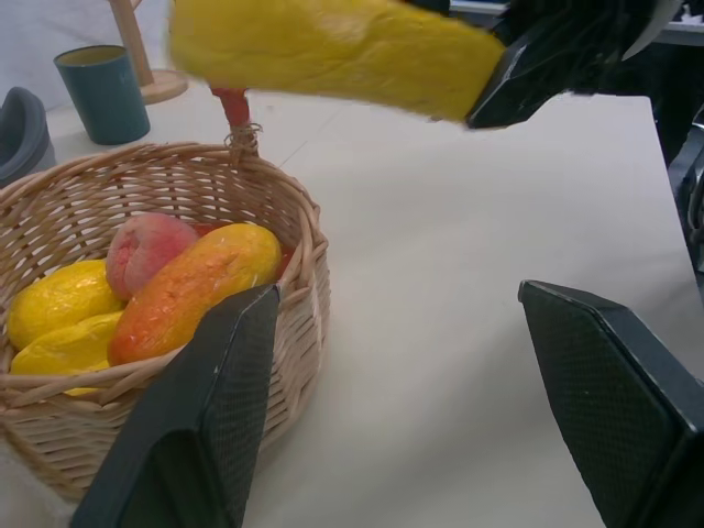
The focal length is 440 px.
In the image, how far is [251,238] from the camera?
226 millimetres

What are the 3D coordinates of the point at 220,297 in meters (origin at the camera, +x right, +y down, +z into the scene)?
(-0.062, 0.015, 0.205)

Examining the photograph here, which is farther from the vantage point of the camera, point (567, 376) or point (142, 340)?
point (142, 340)

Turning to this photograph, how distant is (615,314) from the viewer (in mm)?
75

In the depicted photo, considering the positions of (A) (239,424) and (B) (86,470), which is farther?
(B) (86,470)

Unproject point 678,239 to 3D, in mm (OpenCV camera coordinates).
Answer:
(289, -24, 382)

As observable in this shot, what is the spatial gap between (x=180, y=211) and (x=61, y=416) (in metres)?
0.19

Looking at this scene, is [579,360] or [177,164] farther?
[177,164]

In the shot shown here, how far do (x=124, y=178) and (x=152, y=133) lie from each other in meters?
0.32

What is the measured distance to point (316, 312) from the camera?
0.698ft

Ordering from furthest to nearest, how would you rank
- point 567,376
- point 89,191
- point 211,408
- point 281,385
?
point 89,191, point 281,385, point 567,376, point 211,408

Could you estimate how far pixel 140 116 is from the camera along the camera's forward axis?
0.55 m

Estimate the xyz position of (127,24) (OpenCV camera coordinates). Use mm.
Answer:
(-305, -327, 580)

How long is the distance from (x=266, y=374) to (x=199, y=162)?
0.24m

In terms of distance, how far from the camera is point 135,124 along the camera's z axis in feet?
1.79

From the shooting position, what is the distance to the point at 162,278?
210 mm

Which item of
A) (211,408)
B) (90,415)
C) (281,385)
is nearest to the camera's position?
(211,408)

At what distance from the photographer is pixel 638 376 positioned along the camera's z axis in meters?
0.06

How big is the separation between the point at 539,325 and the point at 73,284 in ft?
0.84

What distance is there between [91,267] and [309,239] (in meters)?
0.15

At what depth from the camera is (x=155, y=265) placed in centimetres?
23.8

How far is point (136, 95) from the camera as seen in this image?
540mm

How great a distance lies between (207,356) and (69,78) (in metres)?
0.55
